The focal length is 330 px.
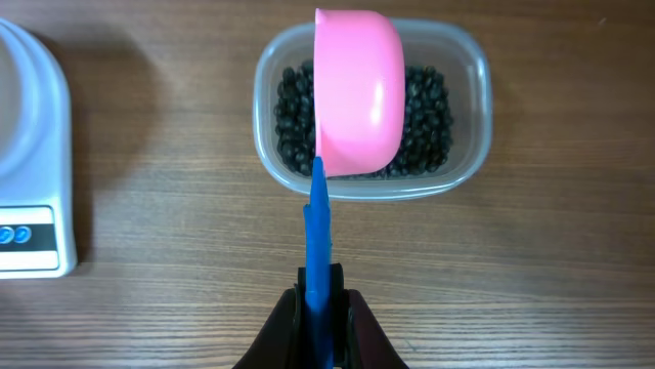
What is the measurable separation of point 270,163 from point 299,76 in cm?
7.4

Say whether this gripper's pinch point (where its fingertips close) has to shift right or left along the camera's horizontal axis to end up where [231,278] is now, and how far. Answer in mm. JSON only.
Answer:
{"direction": "left", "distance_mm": 82}

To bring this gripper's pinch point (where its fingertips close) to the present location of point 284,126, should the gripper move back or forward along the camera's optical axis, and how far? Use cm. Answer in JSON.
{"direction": "forward", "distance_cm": 15.2}

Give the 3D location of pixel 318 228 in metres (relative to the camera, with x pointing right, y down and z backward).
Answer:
(-0.001, 0.012, -0.091)

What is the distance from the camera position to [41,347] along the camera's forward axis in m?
0.292

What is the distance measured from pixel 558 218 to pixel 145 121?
0.383 m

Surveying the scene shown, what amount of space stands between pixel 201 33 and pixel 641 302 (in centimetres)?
46.7

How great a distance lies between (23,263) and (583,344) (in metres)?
0.495

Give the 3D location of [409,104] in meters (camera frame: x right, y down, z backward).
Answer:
(0.070, -0.065, -0.270)

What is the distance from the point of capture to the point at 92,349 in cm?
29.3

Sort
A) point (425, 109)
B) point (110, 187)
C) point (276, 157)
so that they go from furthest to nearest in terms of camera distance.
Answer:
point (110, 187), point (425, 109), point (276, 157)

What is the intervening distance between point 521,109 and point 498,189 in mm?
76

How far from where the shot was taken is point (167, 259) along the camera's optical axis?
29.4 centimetres

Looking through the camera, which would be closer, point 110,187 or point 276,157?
point 276,157

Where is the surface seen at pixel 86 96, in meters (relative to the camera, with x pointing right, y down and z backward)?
(-0.213, -0.078, -0.295)

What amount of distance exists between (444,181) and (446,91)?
0.269 feet

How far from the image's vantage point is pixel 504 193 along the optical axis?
0.299m

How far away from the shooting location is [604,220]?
30.0 cm

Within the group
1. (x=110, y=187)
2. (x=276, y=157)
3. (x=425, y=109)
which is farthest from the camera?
(x=110, y=187)

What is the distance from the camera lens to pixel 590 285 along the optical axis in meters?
0.299

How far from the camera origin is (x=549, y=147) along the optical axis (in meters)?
0.300

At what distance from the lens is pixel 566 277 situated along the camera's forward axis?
0.299 meters

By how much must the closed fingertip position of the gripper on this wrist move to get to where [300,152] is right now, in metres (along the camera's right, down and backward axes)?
(-0.017, -0.058, -0.145)

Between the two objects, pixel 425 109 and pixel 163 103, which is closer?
pixel 425 109

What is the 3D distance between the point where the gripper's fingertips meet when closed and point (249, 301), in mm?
222

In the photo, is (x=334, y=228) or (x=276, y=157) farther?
(x=334, y=228)

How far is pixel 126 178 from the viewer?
0.295m
